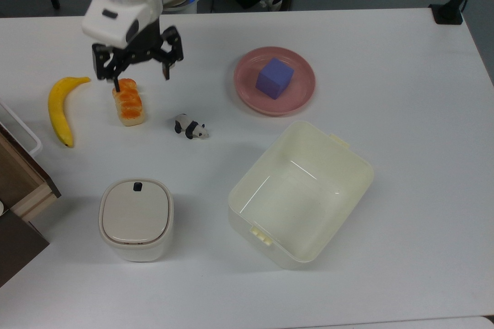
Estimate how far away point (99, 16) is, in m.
0.537
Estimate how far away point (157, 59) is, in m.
0.683
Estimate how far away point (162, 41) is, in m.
0.661
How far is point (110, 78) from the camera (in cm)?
68.8
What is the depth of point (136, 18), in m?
0.542
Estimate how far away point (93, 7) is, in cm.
54.1
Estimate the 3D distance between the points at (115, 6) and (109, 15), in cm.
1.5
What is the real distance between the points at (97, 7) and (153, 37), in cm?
10.0
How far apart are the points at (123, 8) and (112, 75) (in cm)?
16.2
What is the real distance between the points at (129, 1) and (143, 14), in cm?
2.6
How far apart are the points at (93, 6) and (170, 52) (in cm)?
19.2
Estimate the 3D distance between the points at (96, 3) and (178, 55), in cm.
18.7
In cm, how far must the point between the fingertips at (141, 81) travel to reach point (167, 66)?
5.9
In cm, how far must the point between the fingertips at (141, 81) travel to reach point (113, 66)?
6.5
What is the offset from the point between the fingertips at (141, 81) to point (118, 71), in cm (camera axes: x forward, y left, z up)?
-6.2, 2.9, 0.4
